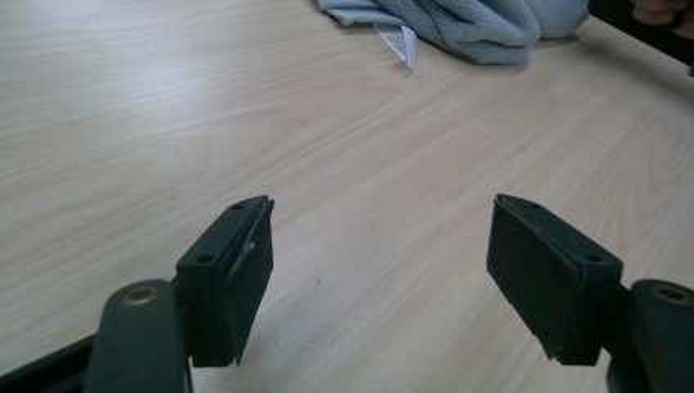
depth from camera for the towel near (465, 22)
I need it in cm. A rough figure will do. Approx. 29 cm
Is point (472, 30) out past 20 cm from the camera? Yes
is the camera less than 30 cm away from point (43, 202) Yes
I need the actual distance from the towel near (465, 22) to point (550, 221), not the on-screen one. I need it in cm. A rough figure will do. Approx. 26 cm
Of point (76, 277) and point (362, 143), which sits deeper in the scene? Point (362, 143)
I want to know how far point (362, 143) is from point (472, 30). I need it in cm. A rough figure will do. Approx. 16 cm
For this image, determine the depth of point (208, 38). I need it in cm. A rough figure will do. Approx. 24 cm
